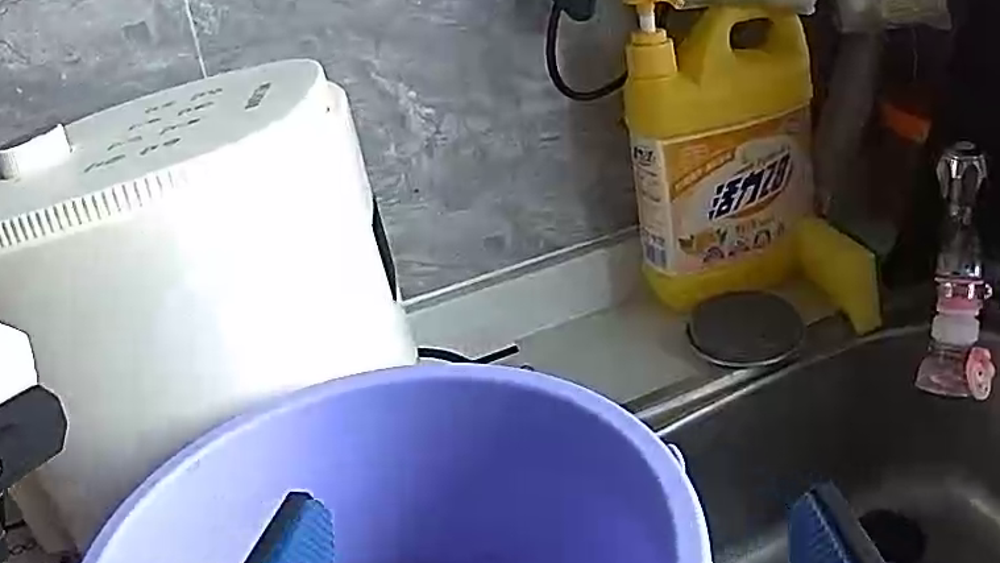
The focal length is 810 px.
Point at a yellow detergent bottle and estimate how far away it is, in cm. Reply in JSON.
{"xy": [721, 120], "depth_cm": 53.8}
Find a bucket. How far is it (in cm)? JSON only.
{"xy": [464, 484], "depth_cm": 30.5}
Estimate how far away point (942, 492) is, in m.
0.552
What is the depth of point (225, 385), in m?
0.302
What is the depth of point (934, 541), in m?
0.535
